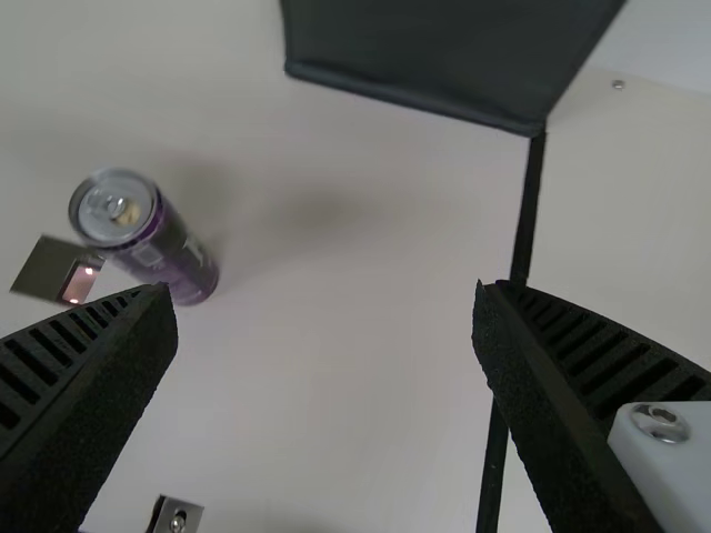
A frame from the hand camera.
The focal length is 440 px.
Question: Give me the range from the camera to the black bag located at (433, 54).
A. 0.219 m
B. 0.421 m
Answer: B.

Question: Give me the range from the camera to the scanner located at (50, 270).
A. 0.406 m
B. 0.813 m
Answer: A.

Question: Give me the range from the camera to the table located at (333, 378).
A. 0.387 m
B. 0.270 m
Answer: A.

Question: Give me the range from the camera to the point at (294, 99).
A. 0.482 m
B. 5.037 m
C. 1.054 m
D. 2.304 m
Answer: A.

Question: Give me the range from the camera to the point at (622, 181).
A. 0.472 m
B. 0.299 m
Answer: A.

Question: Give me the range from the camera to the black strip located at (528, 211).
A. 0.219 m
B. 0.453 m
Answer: B.

